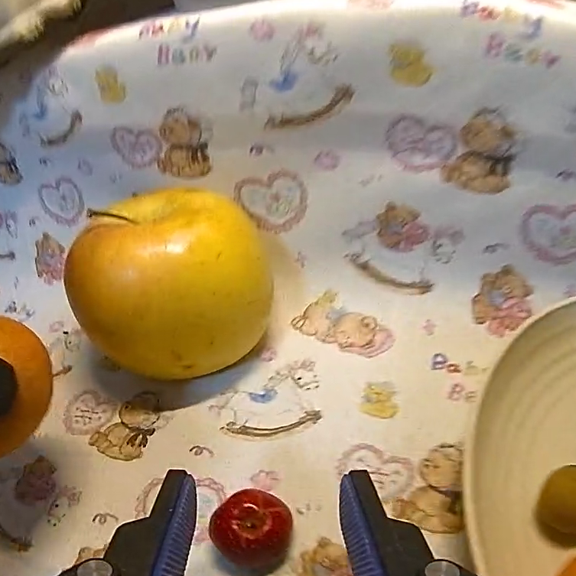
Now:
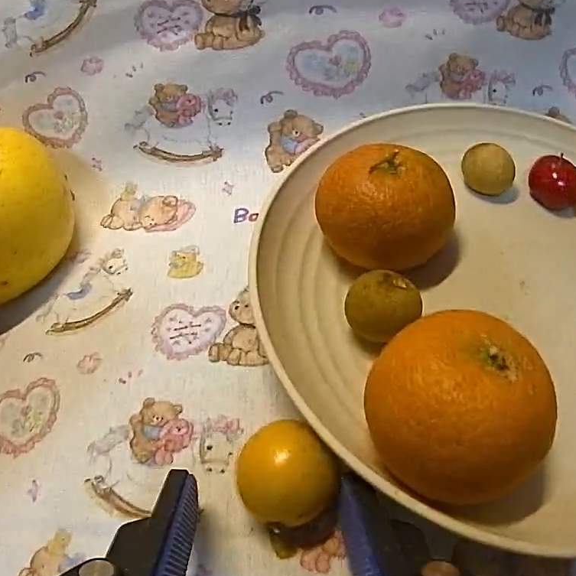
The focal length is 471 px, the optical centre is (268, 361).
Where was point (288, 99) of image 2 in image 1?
[510, 255]
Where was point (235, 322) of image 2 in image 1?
[423, 481]
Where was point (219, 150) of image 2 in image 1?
[429, 285]
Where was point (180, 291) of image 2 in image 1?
[371, 431]
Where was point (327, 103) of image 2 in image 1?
[544, 268]
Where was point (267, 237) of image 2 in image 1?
[481, 413]
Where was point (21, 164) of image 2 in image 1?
[239, 251]
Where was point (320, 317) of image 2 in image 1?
[506, 495]
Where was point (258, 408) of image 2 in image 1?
hidden
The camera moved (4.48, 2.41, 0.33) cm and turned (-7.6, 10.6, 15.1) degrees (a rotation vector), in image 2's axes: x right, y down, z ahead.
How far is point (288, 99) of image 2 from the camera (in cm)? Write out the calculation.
Match in image 1: (510, 255)
Lens distortion: too large to triangulate
Estimated depth ≈ 18.9 cm
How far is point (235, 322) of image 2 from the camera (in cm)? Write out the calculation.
Match in image 1: (423, 481)
Lens distortion: too large to triangulate
Estimated depth ≈ 17.2 cm
